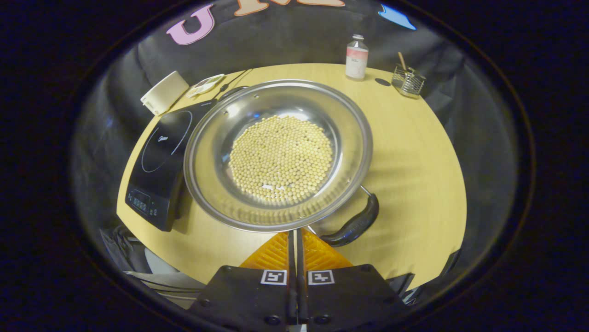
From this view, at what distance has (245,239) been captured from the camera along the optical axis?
0.19m

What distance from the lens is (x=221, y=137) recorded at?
24.6cm

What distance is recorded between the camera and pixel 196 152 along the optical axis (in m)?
0.21

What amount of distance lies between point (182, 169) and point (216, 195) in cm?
10.5

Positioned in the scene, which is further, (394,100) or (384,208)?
(394,100)

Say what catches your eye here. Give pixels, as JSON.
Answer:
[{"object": "bean-filled pot", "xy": [278, 155]}, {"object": "induction cooktop", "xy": [158, 158]}]

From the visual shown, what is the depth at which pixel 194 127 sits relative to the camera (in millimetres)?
250

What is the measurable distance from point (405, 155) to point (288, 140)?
23.3 centimetres

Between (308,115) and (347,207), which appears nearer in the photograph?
(347,207)

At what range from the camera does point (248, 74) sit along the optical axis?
44.3 centimetres

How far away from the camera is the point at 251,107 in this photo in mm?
257

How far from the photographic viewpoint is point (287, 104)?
0.26 m

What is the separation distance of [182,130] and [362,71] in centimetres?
51.7

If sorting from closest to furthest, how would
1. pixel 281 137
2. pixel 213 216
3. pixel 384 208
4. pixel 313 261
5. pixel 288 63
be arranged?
pixel 313 261 < pixel 213 216 < pixel 384 208 < pixel 281 137 < pixel 288 63

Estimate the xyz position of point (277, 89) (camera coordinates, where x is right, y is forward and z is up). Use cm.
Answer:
(-3.3, 24.1, 17.2)

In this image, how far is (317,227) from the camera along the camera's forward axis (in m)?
0.20

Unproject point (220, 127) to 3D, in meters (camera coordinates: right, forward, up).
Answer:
(-0.141, 0.243, 0.091)

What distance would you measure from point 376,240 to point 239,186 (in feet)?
0.76
